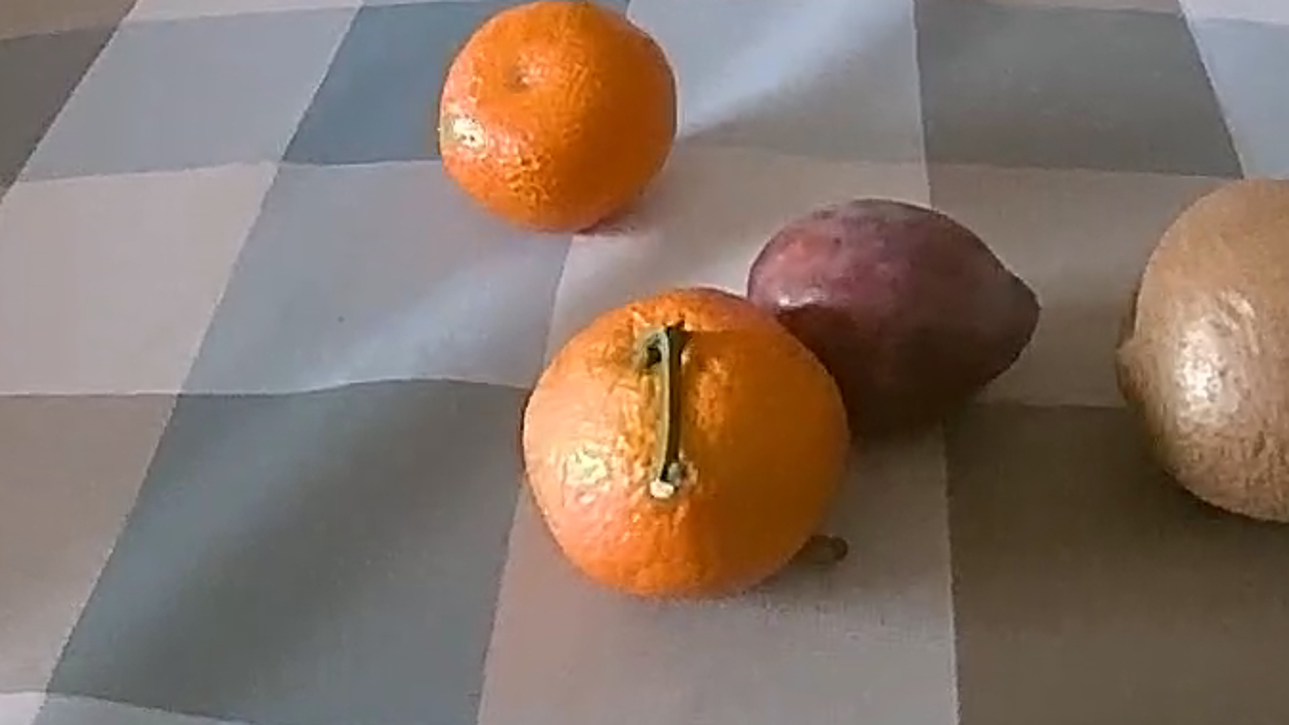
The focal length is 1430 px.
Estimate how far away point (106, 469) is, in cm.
21.6
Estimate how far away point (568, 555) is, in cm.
18.7
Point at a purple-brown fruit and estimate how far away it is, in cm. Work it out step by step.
Location: (901, 303)
Edges: (825, 209), (971, 397)
Size in pixels = sqrt((971 - 825)^2 + (397 - 209)^2) = 238 px
Actual size ≈ 3.5 cm
Distance = focal length * actual size / size in pixels = 1430 * 3.5 / 238 = 21.0 cm
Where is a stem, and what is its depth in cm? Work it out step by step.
Location: (656, 347)
Edges: (661, 326), (666, 500)
Size in pixels = sqrt((666 - 661)^2 + (500 - 326)^2) = 174 px
Actual size ≈ 2.2 cm
Distance = focal length * actual size / size in pixels = 1430 * 2.2 / 174 = 18.1 cm
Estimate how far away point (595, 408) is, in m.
0.180
